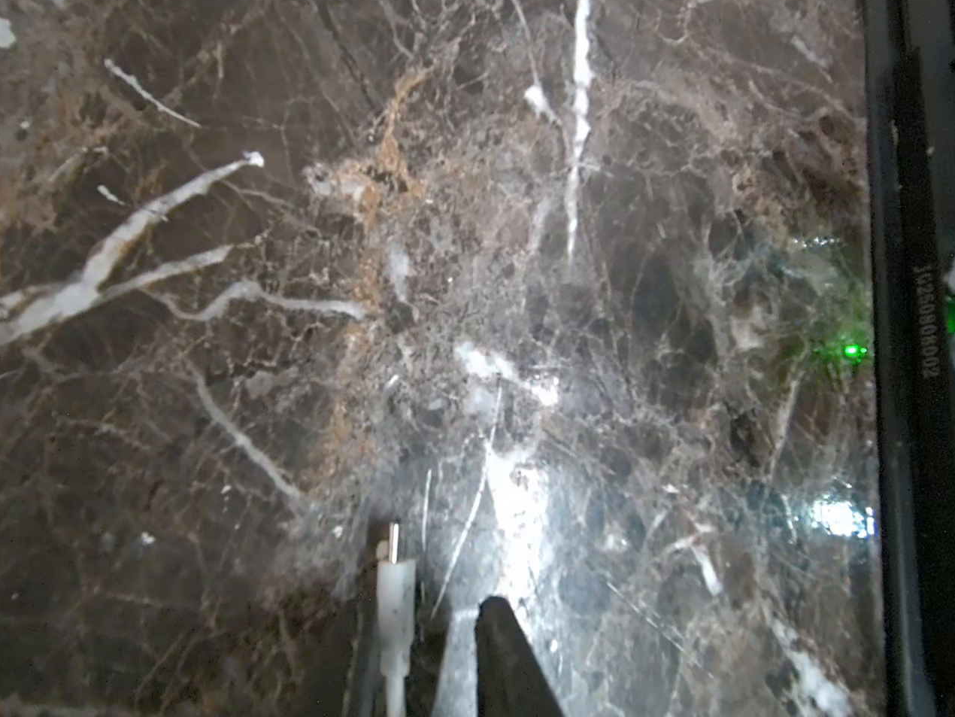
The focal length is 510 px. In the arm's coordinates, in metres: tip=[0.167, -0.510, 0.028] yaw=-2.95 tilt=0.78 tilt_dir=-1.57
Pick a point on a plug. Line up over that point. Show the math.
Plug: at (395, 582)
Going straight down, the gripper lands at: (414, 609)
Offset right in the image ≈ -0.004 m
Offset up in the image ≈ 0.006 m
Image right, in the arm's axes = (cos(yaw), sin(yaw)) = (cos(-2.95), sin(-2.95)) = (-0.982, -0.190)
Image up, in the arm's axes = (-sin(yaw), cos(yaw)) = (0.190, -0.982)
Move = offset right × image right + offset up × image up = -0.004 × (-0.982, -0.190) + 0.006 × (0.190, -0.982) = (0.005, -0.005) m
Target = tip + move = (0.167, -0.510) + (0.005, -0.005) = (0.172, -0.515) m
Length of the move = √(0.005² + (-0.005)²) = 0.007 m
Lined up to begin with (within 0.02 m)? 0.007 < 0.02, so yes
